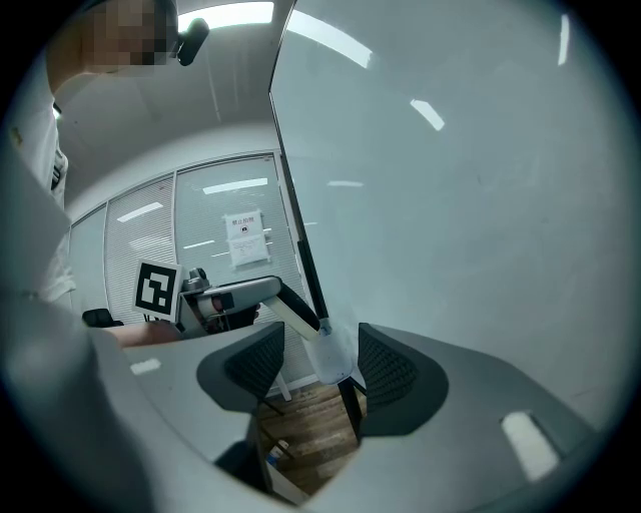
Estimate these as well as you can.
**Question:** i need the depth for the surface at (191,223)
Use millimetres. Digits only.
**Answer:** 1089

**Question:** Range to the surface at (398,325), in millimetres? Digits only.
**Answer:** 138

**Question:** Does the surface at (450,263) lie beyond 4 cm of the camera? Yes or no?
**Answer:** yes

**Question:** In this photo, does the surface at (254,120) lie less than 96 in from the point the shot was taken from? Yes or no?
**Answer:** yes

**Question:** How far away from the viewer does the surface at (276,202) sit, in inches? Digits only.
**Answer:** 52.6

